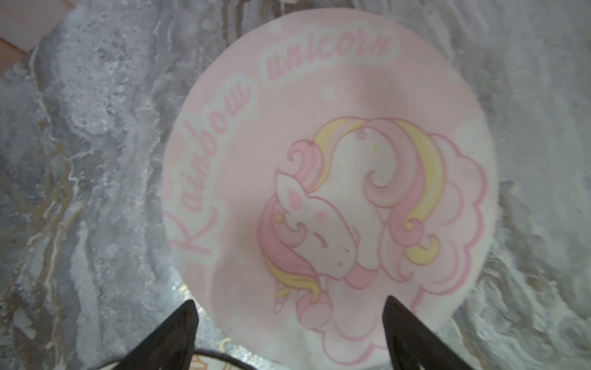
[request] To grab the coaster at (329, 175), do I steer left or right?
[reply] right
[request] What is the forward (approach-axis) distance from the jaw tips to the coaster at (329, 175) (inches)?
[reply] 1.5 inches
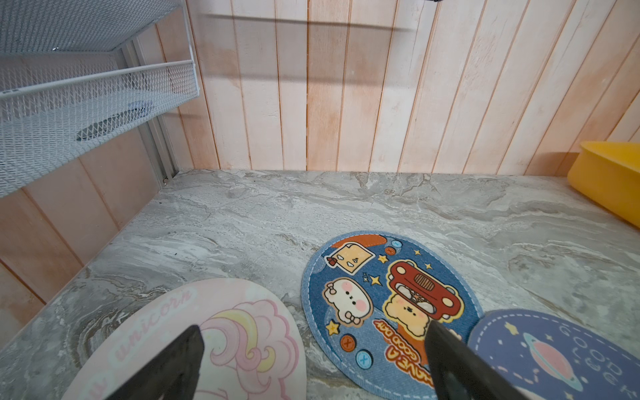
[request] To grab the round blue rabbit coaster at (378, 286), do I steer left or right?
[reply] right
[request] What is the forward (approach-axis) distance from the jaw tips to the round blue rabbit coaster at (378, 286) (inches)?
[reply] 4.6 inches
